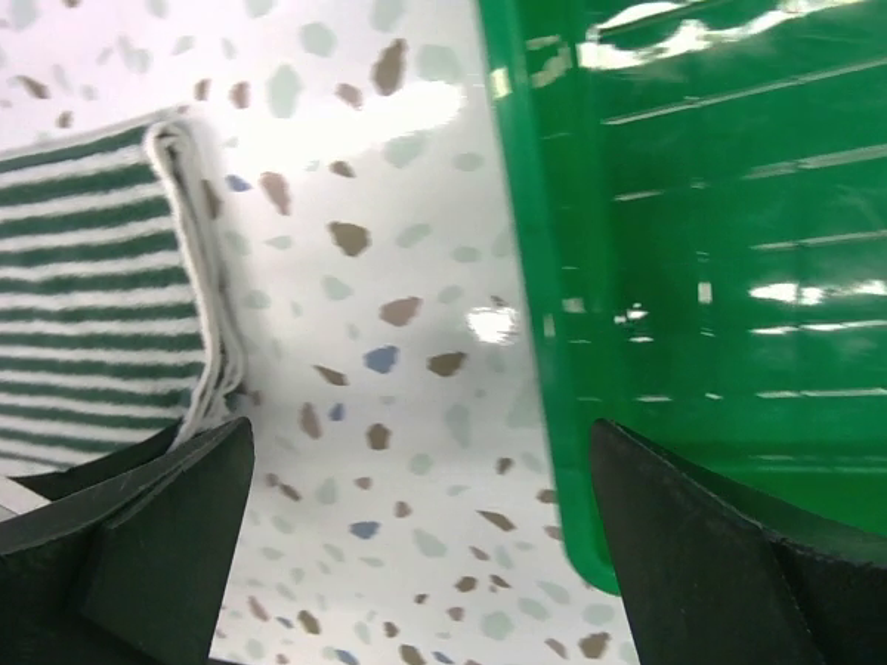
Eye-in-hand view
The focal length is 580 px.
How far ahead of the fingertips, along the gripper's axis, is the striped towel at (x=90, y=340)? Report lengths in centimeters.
13.4 cm
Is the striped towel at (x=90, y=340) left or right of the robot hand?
Left
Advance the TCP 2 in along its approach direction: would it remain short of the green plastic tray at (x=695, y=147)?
Yes
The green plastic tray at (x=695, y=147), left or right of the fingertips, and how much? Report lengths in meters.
0.089 m to the right
